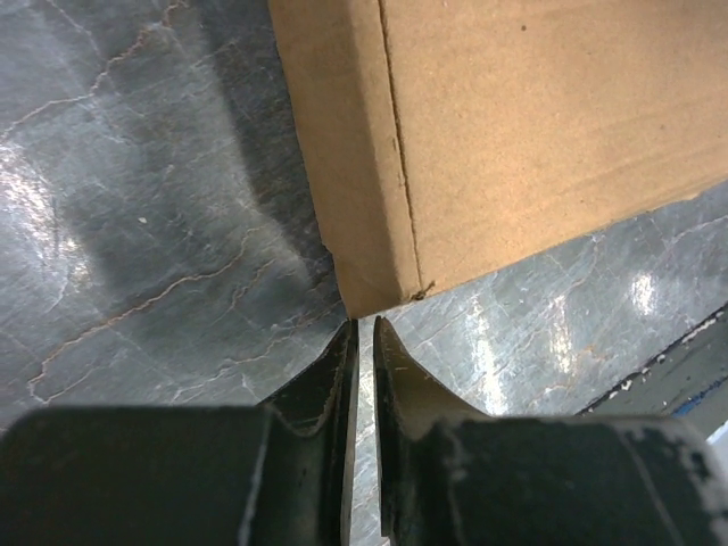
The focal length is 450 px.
Point (439, 265) — depth (centimetres)?
9.9
Point (81, 230) — depth (centimetres)?
10.9
Point (587, 333) — depth (centimetres)?
22.5
Point (306, 344) — depth (centimetres)?
14.9
Point (617, 325) — depth (centimetres)?
23.6
